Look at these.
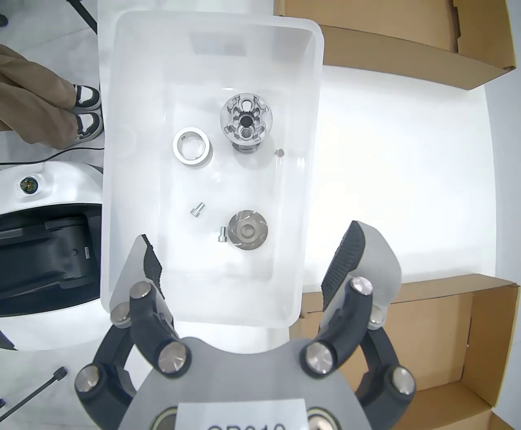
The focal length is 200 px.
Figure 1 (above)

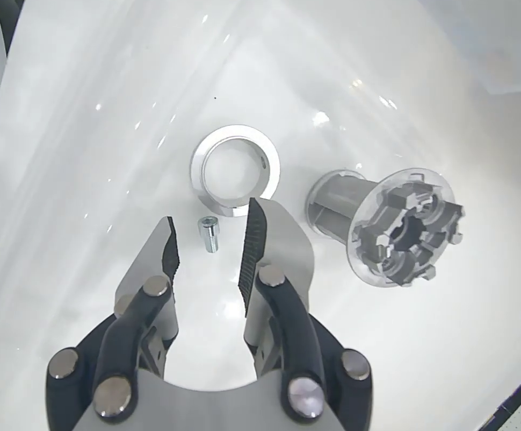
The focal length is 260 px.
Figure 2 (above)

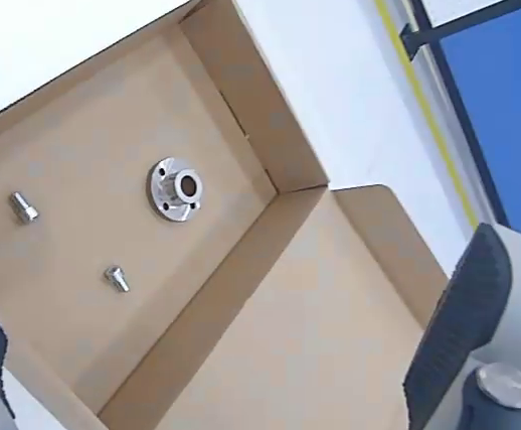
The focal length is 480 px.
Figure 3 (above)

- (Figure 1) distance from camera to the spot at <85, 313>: 55.6 cm
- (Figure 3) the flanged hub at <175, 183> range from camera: 39.7 cm
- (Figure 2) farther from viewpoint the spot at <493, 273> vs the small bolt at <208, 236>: The spot at <493, 273>
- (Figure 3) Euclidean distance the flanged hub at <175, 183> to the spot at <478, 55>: 188.0 cm
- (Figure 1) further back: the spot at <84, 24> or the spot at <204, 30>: The spot at <84, 24>
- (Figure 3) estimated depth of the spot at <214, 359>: 34.7 cm
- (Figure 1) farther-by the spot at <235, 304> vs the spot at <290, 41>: 4.5 cm
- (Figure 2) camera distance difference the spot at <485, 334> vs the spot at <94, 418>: 23.7 cm
